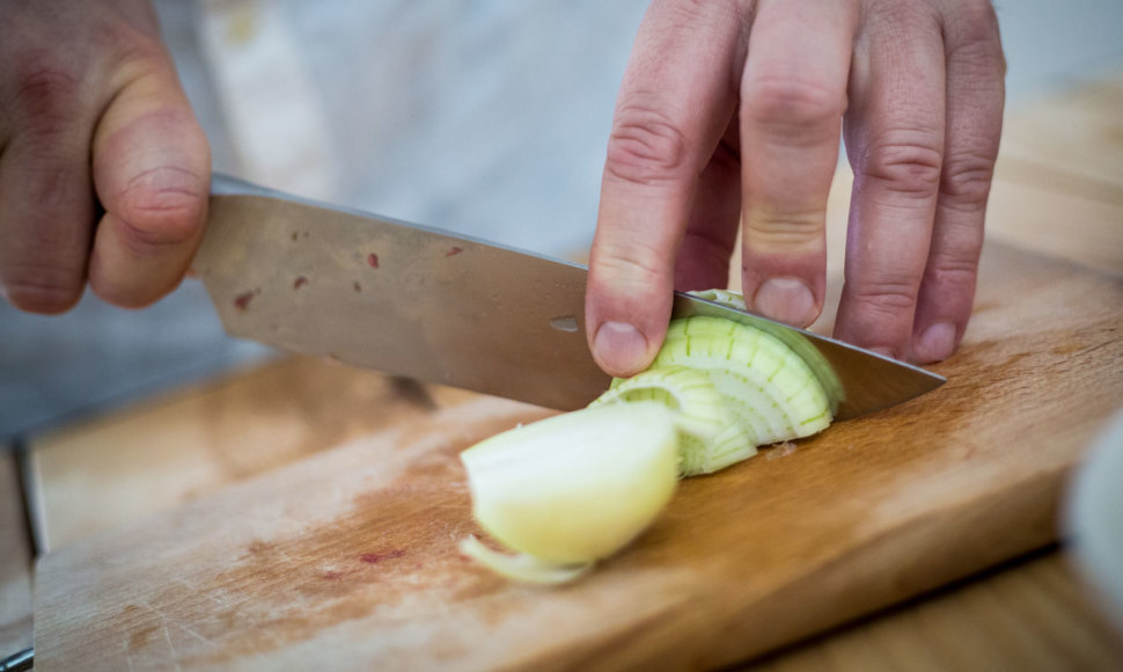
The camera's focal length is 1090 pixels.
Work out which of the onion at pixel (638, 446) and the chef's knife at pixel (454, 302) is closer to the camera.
The onion

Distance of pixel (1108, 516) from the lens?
Around 15.0 cm

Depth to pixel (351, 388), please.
Around 36.2 cm

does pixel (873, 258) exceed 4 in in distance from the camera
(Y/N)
Y

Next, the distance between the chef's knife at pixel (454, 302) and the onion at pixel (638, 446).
Around 8.7 cm

